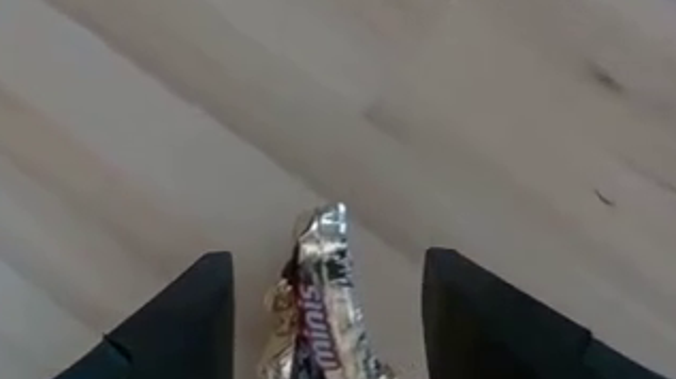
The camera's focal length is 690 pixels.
How far off is pixel x=248, y=54 from whoever took this picture?
1) 72.6 centimetres
2) 150.2 centimetres
3) 35.1 centimetres
4) 17.0 centimetres
=> 4)
Depth reading at pixel x=587, y=103?
1) 4.1 centimetres
2) 18.1 centimetres
3) 38.0 centimetres
4) 8.6 centimetres
=> 2)
Say the depth of pixel x=28, y=90.
1) 16.1 centimetres
2) 1.8 centimetres
3) 7.7 centimetres
4) 3.7 centimetres
=> 1)
I want to know how far pixel x=284, y=88 is from the camera.
1) 68.5 centimetres
2) 17.0 centimetres
3) 34.1 centimetres
=> 2)
distance camera pixel x=606, y=184
1) 17.9 centimetres
2) 6.4 centimetres
3) 3.9 centimetres
4) 10.7 centimetres
=> 1)
For this image, determine the depth of pixel x=399, y=226.
1) 4.4 centimetres
2) 17.0 centimetres
3) 2.2 centimetres
4) 8.6 centimetres
=> 2)
